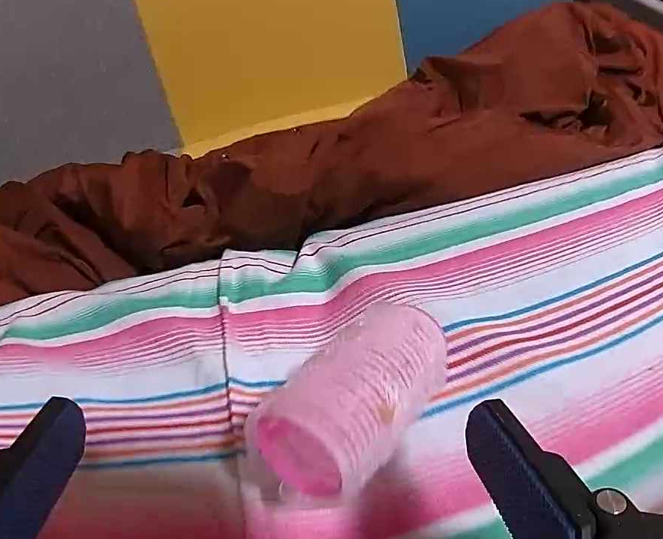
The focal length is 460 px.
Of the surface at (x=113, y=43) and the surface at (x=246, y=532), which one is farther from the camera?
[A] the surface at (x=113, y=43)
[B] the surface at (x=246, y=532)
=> [A] the surface at (x=113, y=43)
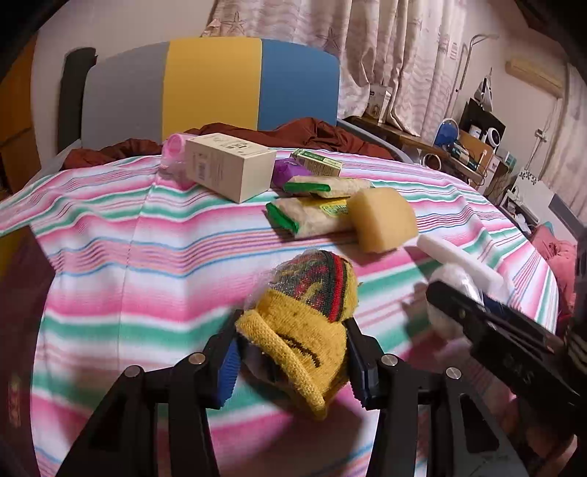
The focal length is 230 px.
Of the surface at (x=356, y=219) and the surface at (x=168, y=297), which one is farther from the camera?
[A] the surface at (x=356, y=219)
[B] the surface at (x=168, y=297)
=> [A] the surface at (x=356, y=219)
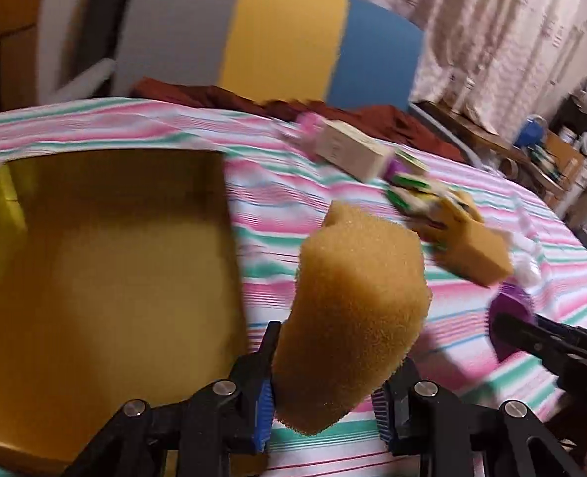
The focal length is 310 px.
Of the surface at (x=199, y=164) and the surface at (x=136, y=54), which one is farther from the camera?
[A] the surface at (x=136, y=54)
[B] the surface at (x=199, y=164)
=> [A] the surface at (x=136, y=54)
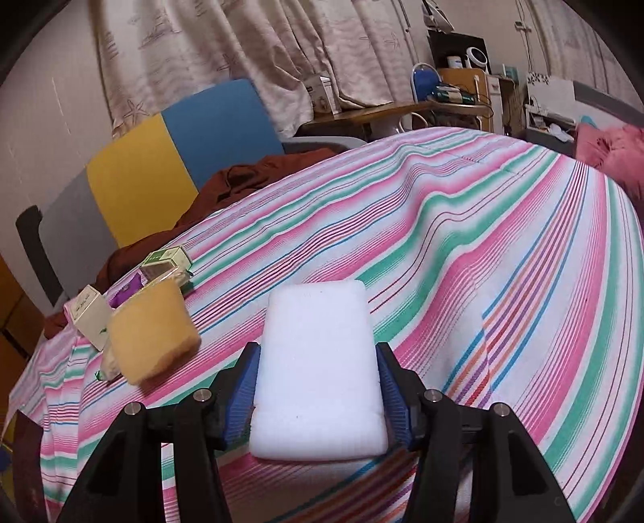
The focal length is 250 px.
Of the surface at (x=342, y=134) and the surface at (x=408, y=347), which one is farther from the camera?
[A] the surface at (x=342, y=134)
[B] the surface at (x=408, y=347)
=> [A] the surface at (x=342, y=134)
